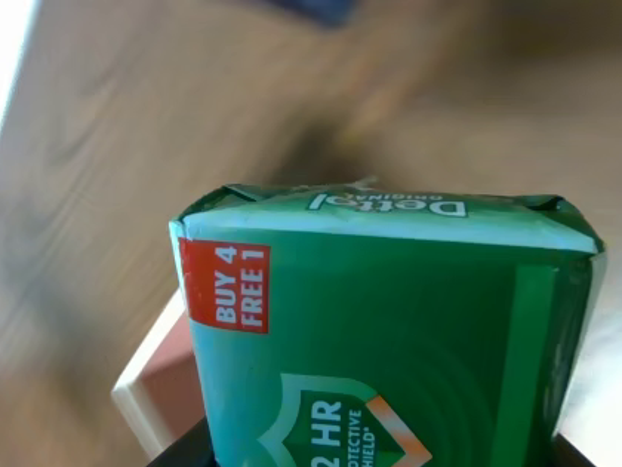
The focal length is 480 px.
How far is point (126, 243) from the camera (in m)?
0.45
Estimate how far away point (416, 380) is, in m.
0.06
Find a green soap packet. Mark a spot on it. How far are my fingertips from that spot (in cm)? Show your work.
Where the fingertips would meet: at (373, 441), depth ~ 9.5 cm
Green soap packet: at (387, 304), depth ~ 5.8 cm
Forward = object depth - fingertip depth = 5.8 - 9.5 = -3.7 cm
Right of the fingertips ~ 0.2 cm
Down from the fingertips ~ -3.0 cm
Distance = sqrt(forward**2 + right**2 + down**2) = sqrt((-3.7)**2 + 0.2**2 + (-3.0)**2) = 4.8 cm
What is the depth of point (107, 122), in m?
0.43
